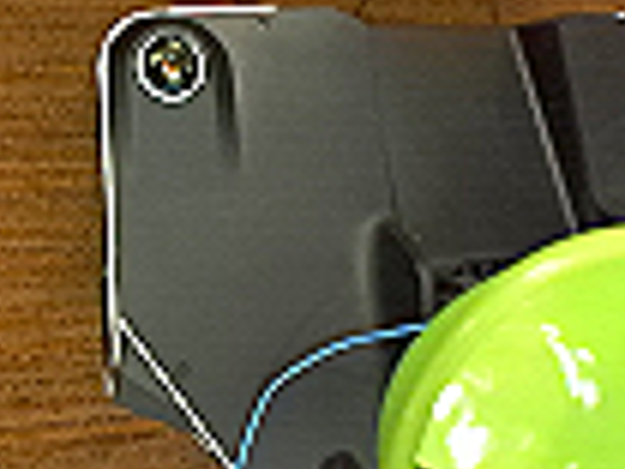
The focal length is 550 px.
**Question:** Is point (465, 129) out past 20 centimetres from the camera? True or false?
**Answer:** True.

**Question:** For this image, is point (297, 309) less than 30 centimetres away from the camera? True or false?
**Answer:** False.

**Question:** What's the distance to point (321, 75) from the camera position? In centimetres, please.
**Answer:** About 45.6 centimetres.

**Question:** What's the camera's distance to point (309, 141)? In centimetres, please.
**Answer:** About 44.2 centimetres.

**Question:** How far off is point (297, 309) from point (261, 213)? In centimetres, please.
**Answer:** About 7.9 centimetres.

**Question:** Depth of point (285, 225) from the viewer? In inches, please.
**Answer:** About 16.6 inches.

